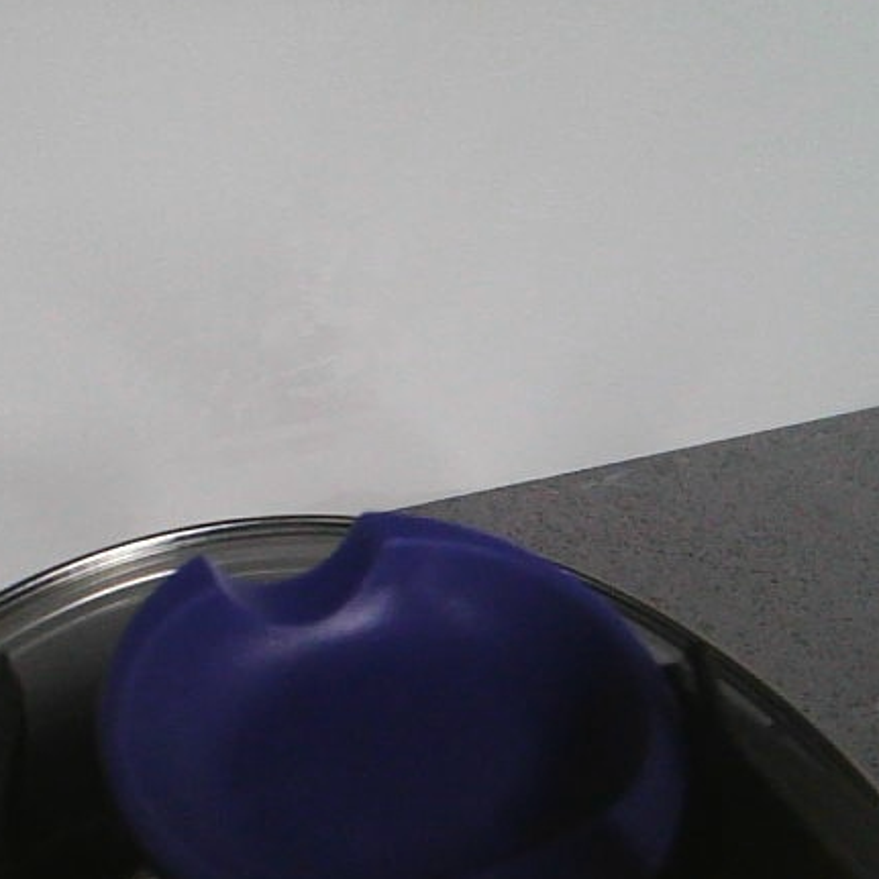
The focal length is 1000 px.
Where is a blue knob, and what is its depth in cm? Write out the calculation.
Location: (400, 757)
Edges: (100, 743), (678, 743)
Apparent span = 678 − 100 = 578 px
True span ≈ 5.9 cm
Depth = focal length × true span ÷ apparent span = 1000 × 5.9 ÷ 578 = 10.2 cm
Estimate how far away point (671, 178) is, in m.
0.417
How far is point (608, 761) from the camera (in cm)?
10.7
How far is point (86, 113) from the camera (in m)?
0.316
